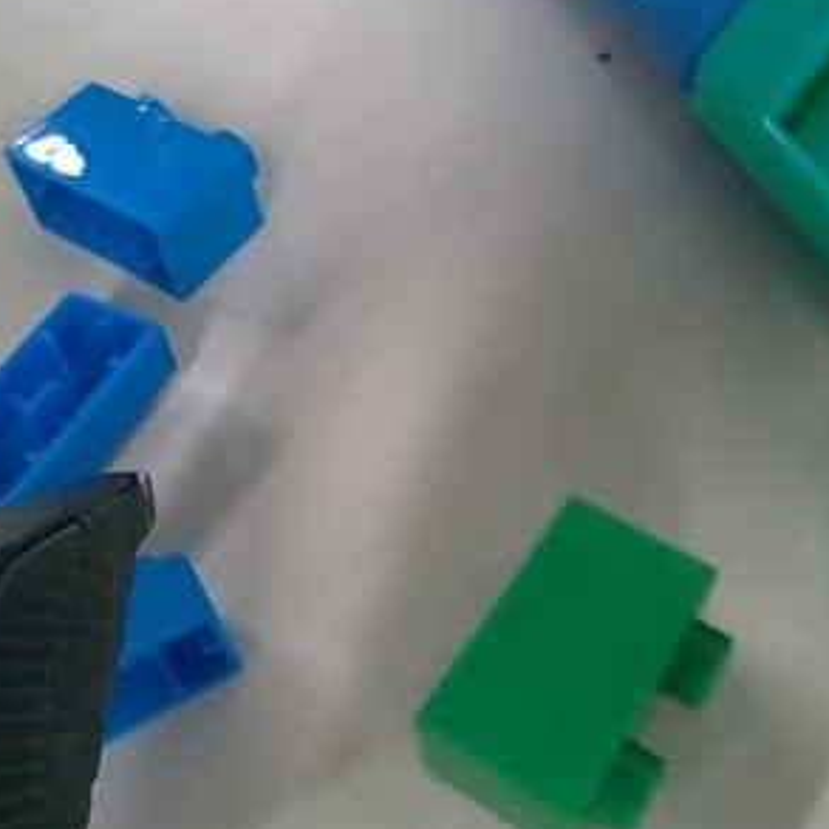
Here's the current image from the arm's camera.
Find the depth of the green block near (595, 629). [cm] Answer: Roughly 12.0 centimeters
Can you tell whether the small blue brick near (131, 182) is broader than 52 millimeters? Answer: Nope
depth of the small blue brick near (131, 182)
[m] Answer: Roughly 0.164 meters
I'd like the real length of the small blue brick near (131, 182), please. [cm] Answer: Roughly 3.5 centimeters
